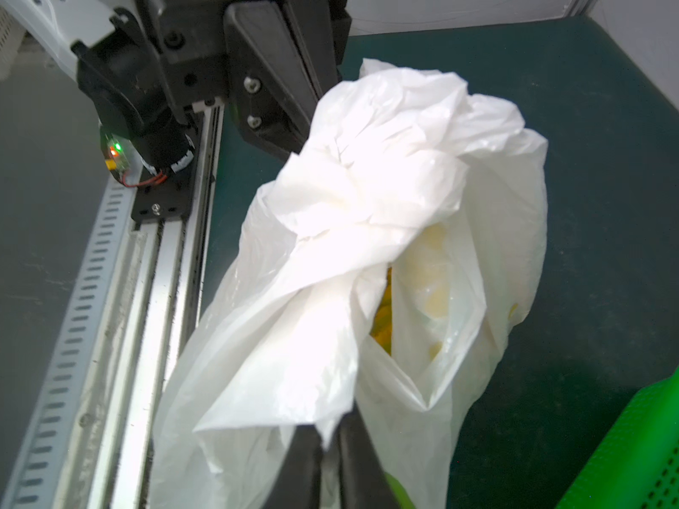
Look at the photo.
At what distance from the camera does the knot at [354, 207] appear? 7.8 cm
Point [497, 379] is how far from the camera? 29.7 cm
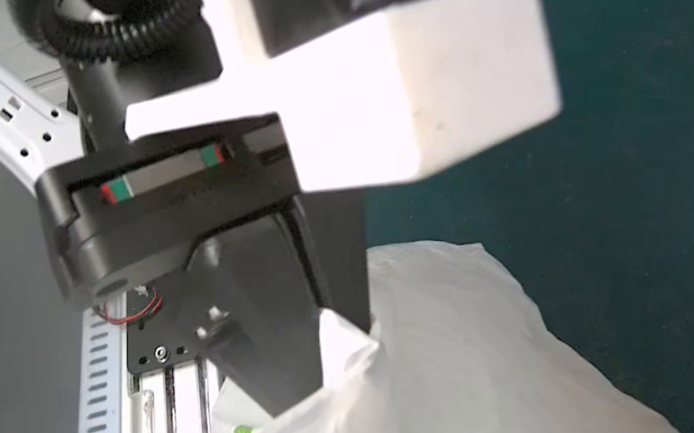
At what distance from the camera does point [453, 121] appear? 7.3 cm
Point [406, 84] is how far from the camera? 7.0 cm
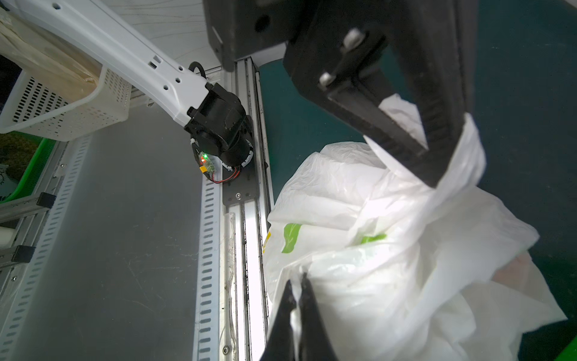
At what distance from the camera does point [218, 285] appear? 33.4 cm
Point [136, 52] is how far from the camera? 24.0 cm
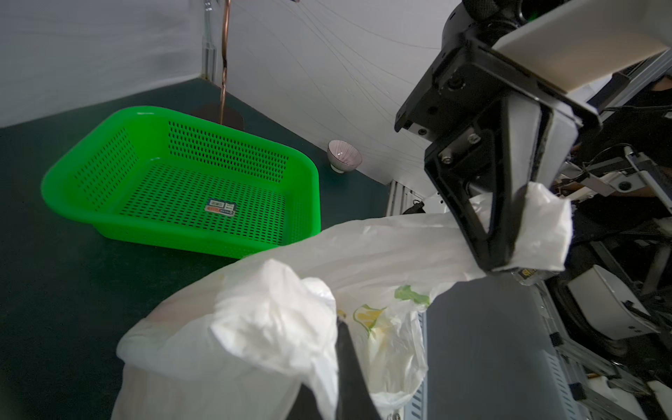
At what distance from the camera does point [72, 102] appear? 50.2 cm
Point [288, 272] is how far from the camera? 8.2 cm
